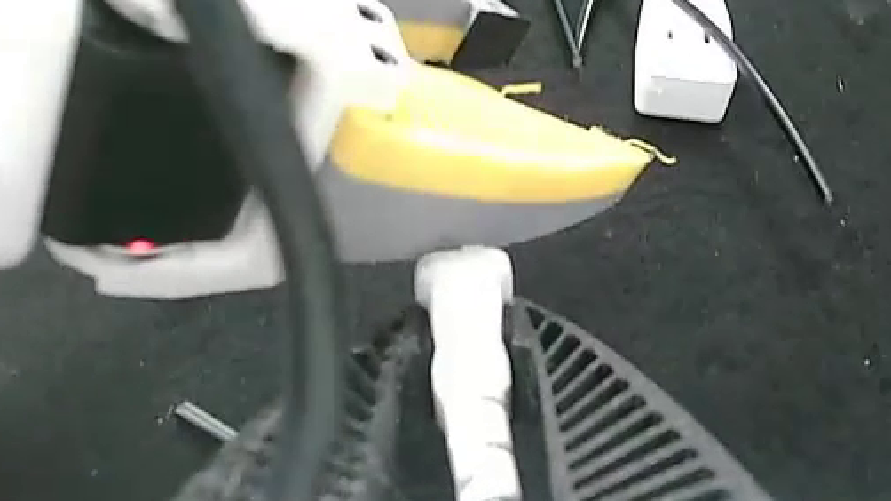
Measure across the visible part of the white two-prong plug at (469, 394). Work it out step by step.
Physical size ~ 1.1 cm
Edges: (434, 396), (512, 393)
Size in pixels = sqrt((512 - 434)**2 + (396 - 393)**2) = 78 px
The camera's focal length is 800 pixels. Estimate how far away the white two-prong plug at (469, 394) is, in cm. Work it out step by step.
Depth = focal length * physical size / size in pixels = 800 * 1.1 / 78 = 11.3 cm
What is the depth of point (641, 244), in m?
0.23
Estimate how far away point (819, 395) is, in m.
0.21
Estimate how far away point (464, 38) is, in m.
0.16
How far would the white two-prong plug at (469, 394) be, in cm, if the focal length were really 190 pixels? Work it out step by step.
Depth = focal length * physical size / size in pixels = 190 * 1.1 / 78 = 2.7 cm
